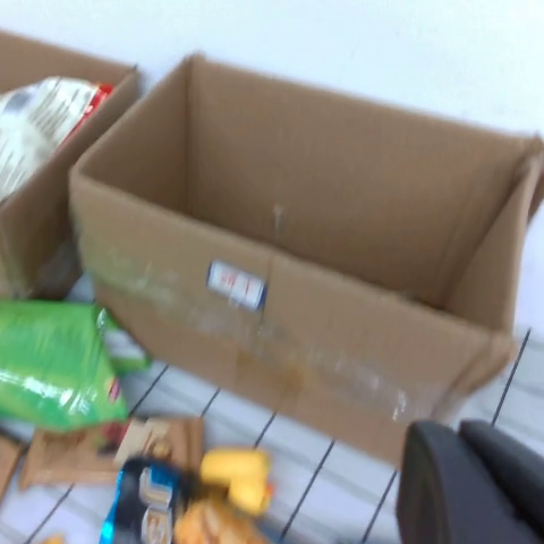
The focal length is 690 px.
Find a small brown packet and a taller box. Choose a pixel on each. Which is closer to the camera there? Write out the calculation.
Small brown packet: at (86, 456), depth ≈ 50.1 cm
Taller box: at (306, 246), depth ≈ 61.9 cm
Comparison: 50.1 < 61.9
Closer: small brown packet
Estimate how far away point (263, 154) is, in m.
0.567
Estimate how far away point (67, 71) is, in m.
0.625
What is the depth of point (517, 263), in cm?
39.3
